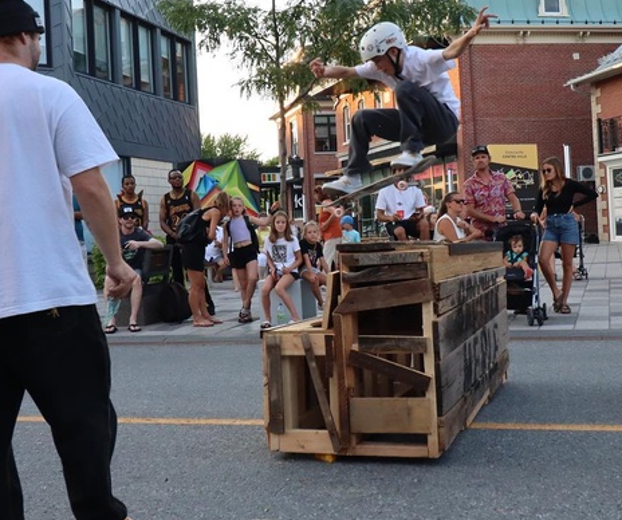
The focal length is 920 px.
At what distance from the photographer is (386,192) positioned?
1013cm

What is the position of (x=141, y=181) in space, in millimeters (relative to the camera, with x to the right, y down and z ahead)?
(-4377, -2035, 23941)

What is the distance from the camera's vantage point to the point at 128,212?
39.5 ft

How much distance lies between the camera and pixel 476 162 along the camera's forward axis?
10.1m

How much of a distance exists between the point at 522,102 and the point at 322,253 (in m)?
26.6

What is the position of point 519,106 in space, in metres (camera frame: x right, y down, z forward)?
(8.34, -6.14, 36.21)

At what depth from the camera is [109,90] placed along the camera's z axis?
880 inches

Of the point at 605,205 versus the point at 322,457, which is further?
the point at 605,205

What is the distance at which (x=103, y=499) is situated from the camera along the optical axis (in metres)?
3.36

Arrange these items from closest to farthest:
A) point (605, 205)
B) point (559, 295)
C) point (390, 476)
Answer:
point (390, 476) → point (559, 295) → point (605, 205)

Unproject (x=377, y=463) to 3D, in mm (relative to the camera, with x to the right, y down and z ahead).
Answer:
(337, 1025, 4689)

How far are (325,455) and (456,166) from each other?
32.4m

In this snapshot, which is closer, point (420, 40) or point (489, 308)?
point (489, 308)

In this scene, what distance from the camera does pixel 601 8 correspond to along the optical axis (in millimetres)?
36417

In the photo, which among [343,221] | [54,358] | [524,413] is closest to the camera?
[54,358]

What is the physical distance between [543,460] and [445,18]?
39.2 feet

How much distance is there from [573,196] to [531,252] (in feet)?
3.70

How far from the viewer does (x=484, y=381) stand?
570 centimetres

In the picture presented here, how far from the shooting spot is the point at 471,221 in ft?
34.4

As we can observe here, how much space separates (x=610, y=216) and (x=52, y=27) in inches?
873

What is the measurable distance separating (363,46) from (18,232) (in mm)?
2843

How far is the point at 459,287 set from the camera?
4975 millimetres

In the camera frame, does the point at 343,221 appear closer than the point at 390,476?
No
